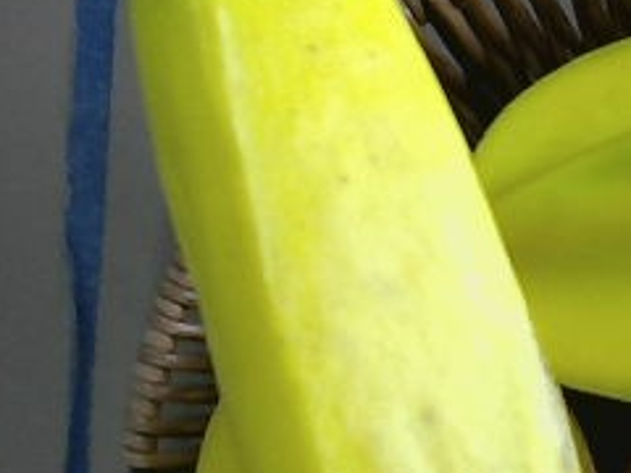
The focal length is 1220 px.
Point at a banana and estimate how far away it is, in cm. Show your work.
Pixel: (395, 405)
Edge pixels: (212, 349), (511, 268)
Size in the image = sqrt((511 - 212)^2 + (349 - 268)^2) = 310 px
Physical size ≈ 3.5 cm
Distance = focal length * physical size / size in the image = 1220 * 3.5 / 310 = 13.8 cm
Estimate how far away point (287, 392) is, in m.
0.13
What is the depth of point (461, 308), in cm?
13.1
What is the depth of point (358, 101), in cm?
13.6
